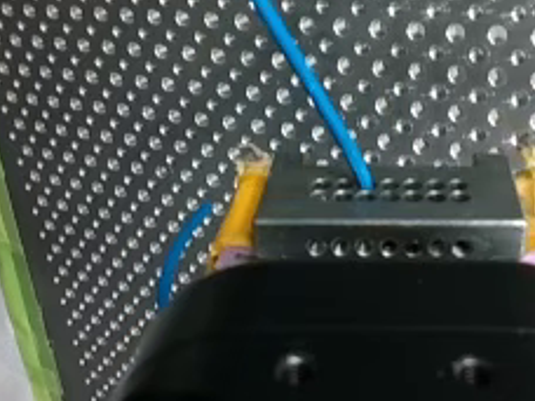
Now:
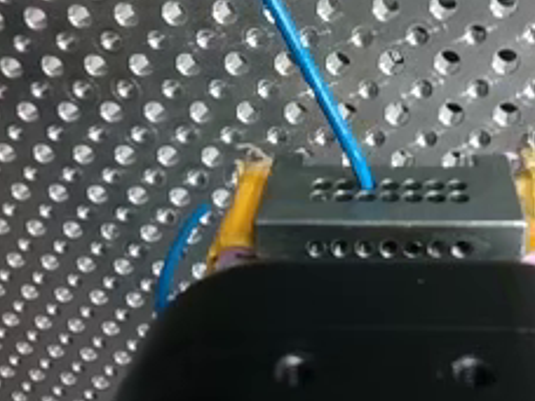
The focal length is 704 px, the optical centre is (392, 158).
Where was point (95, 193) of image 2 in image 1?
hidden
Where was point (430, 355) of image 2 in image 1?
on the gripper
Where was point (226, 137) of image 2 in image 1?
hidden
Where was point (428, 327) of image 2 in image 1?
on the gripper
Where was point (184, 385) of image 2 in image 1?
on the gripper
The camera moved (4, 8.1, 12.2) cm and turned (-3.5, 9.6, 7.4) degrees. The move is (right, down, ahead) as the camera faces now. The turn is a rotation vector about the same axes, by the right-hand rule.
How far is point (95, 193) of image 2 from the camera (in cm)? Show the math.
In image 1: hidden, so can't triangulate
Estimated depth ≈ 31.4 cm
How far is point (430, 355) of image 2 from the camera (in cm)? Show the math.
In image 1: it moves with the camera, so can't triangulate
Estimated depth ≈ 7.5 cm
